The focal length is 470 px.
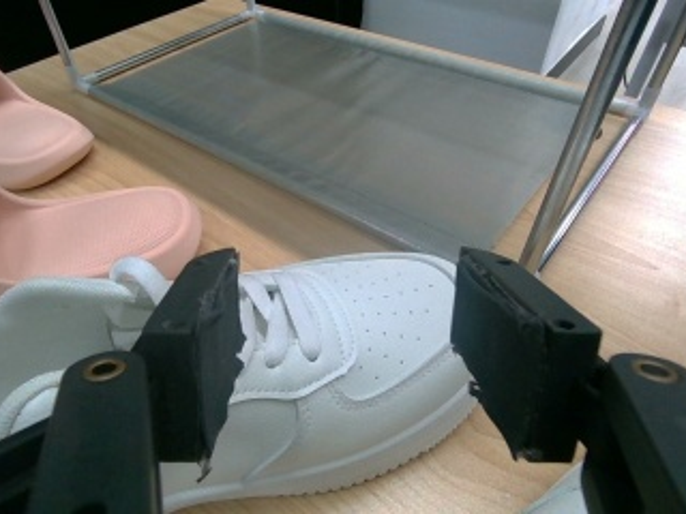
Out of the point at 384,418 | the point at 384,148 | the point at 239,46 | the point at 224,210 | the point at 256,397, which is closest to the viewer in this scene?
the point at 256,397

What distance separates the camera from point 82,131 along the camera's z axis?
37.4 centimetres

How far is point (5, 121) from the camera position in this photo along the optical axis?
37.6 centimetres

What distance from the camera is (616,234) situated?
31.6 cm

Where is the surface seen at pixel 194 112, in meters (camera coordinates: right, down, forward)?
(-0.141, -0.137, 0.431)

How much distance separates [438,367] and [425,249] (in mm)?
122

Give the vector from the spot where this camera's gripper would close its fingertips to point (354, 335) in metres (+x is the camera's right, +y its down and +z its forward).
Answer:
(0.004, 0.024, 0.068)

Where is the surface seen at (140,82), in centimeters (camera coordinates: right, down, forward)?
(-21.6, -18.6, 47.9)

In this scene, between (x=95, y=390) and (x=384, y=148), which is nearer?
(x=95, y=390)

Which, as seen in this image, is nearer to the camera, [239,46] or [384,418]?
[384,418]

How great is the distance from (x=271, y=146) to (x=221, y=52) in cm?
21.3

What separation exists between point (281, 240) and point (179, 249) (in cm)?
6.9

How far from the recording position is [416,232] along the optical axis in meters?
0.314

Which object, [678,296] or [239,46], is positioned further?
[239,46]

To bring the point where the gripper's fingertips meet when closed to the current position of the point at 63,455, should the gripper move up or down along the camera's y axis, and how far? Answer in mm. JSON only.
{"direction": "down", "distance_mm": 17}

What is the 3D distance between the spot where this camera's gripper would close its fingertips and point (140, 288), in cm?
8.5

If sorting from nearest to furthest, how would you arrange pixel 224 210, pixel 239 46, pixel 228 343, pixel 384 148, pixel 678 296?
pixel 228 343 → pixel 678 296 → pixel 224 210 → pixel 384 148 → pixel 239 46

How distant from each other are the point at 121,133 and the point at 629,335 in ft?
1.367

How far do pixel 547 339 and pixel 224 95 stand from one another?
0.446 metres

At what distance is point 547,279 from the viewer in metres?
0.289

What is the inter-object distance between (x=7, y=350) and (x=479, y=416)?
20.8cm

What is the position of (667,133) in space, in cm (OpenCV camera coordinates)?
(26.3, -10.0, 39.7)

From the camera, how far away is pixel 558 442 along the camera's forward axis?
76 millimetres

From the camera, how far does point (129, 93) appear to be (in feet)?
1.513

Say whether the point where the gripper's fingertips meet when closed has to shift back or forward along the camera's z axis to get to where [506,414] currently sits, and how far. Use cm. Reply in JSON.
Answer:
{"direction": "back", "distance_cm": 3.0}

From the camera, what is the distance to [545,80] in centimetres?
45.1

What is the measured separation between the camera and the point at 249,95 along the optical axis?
1.490 feet
